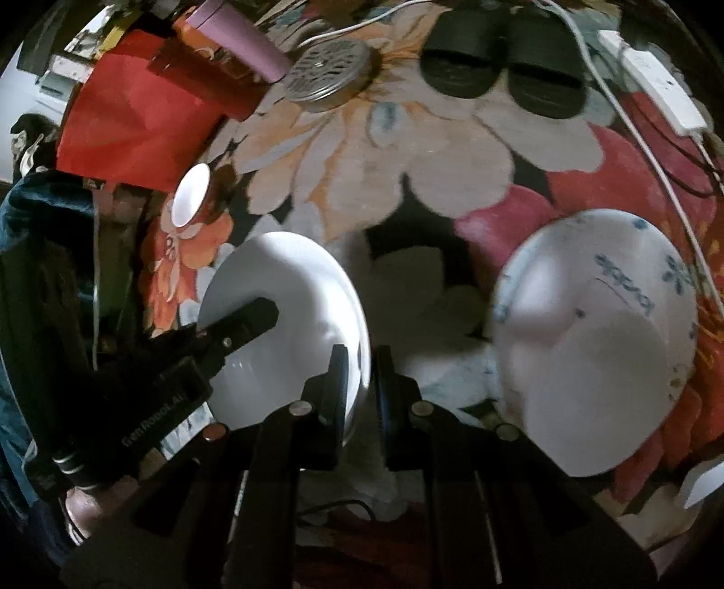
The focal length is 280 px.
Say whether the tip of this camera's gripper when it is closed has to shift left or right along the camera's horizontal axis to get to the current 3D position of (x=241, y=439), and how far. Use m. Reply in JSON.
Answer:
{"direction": "left", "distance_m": 0.035}

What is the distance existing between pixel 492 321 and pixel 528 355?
4.4 centimetres

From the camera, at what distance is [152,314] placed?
48.9 cm

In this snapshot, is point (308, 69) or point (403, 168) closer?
point (403, 168)

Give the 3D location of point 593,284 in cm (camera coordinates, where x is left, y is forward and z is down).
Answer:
(-18.0, 15.6, -0.4)

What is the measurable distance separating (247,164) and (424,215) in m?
0.298

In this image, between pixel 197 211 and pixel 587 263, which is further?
pixel 197 211

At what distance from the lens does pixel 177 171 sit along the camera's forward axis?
1.480 feet

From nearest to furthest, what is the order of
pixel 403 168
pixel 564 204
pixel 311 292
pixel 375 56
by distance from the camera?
pixel 311 292 → pixel 564 204 → pixel 403 168 → pixel 375 56

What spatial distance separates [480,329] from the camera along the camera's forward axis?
0.224m

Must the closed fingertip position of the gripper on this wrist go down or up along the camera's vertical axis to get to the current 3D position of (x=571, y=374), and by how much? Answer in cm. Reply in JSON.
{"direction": "down", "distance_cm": 2.9}

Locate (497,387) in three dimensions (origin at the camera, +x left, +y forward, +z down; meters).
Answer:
(-0.102, 0.175, 0.072)

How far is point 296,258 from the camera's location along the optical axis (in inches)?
5.56

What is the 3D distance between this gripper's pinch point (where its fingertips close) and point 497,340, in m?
0.103

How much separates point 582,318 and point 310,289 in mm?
199

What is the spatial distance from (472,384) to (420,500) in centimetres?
13.7

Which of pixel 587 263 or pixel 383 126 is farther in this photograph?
pixel 383 126

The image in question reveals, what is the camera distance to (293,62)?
372 millimetres

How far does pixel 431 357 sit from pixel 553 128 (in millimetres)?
268

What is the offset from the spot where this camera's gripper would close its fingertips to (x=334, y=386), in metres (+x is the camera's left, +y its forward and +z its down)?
(0.009, -0.040, -0.004)

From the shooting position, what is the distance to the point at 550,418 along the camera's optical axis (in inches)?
6.51

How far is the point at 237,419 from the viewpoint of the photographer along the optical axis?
135mm

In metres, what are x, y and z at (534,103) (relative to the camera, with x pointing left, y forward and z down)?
(-0.179, 0.190, -0.187)

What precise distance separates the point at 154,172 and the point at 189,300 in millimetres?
279

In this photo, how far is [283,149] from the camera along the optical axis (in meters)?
0.350

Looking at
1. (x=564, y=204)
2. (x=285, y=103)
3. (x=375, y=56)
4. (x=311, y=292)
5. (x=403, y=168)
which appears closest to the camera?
(x=311, y=292)

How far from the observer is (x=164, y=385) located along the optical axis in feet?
0.271
